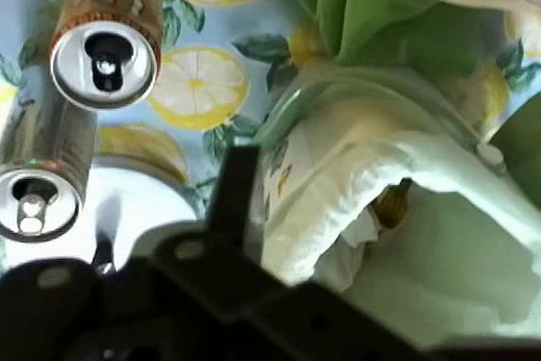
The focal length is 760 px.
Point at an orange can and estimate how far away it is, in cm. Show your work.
Location: (108, 27)
Edge pixels: (62, 8), (160, 37)
Size in pixels = √((160 - 62)² + (37 - 8)²) = 102 px
Actual size ≈ 5.4 cm
Distance = focal length × actual size / size in pixels = 760 × 5.4 / 102 = 40.2 cm
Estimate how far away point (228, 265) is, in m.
0.11
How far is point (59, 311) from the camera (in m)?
0.10
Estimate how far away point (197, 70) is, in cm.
58.5
